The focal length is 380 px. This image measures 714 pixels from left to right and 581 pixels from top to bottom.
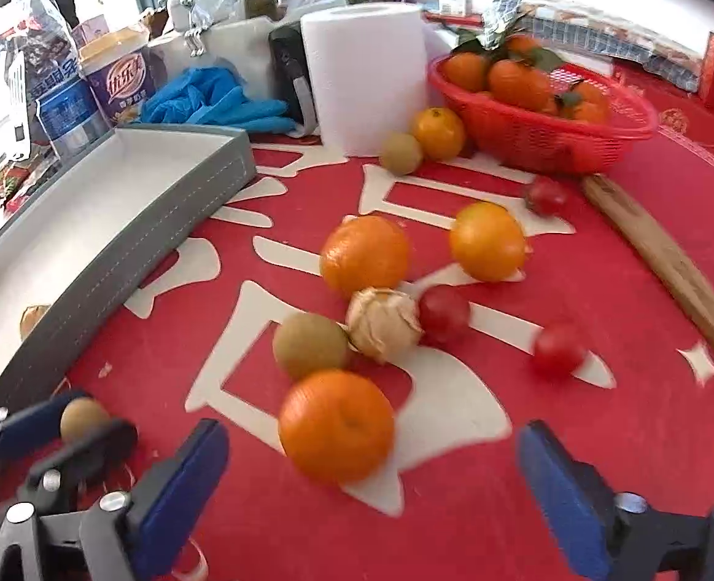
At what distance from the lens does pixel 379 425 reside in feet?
0.35

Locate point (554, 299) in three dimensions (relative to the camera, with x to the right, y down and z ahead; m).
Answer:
(0.089, 0.003, 0.155)

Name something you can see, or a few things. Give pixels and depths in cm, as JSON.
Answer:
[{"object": "tomato", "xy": [558, 349], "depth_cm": 12.2}]

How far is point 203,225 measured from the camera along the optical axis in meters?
0.22

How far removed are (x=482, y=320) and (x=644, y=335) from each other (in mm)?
80

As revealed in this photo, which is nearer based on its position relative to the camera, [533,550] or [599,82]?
[533,550]

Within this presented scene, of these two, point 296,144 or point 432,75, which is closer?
point 432,75

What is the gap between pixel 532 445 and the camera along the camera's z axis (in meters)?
0.09

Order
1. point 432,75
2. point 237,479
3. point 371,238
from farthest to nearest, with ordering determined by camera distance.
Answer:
point 432,75 → point 371,238 → point 237,479

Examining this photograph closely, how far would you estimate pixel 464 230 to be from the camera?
0.503ft

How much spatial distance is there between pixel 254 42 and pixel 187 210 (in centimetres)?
15.9

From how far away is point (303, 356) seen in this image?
5.14 inches

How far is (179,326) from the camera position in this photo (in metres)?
0.17

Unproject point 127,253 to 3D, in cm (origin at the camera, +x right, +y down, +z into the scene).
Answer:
(-12.6, -2.2, 18.1)

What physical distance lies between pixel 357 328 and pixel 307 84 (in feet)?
0.66

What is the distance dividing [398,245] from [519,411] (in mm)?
79

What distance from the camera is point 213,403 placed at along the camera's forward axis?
0.465 feet

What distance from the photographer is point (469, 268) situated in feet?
0.51
